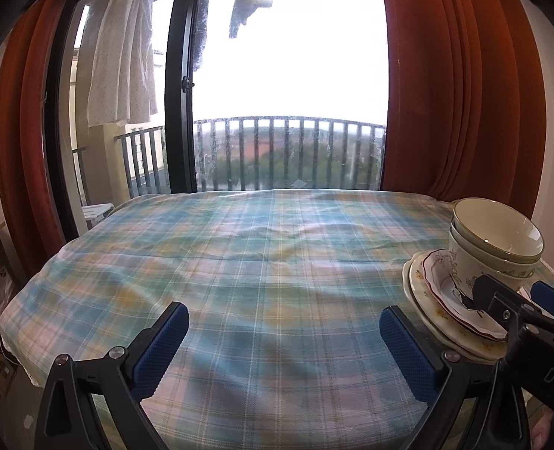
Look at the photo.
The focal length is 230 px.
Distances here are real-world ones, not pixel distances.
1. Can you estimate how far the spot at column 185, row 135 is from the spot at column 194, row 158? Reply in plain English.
Between the spot at column 194, row 158 and the spot at column 185, row 135, the distance is 3.9 inches.
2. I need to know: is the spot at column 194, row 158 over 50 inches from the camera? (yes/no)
No.
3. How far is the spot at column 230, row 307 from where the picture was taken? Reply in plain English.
The distance from the camera to the spot at column 230, row 307 is 9.4 inches.
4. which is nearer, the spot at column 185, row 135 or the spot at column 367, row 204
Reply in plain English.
From the camera's viewpoint, the closer of the spot at column 185, row 135 and the spot at column 367, row 204 is the spot at column 367, row 204.
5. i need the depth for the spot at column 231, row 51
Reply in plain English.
From the lens, the spot at column 231, row 51 is about 24.0 inches away.
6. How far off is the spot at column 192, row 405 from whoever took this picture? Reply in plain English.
The camera sees the spot at column 192, row 405 at a depth of 5.1 inches.
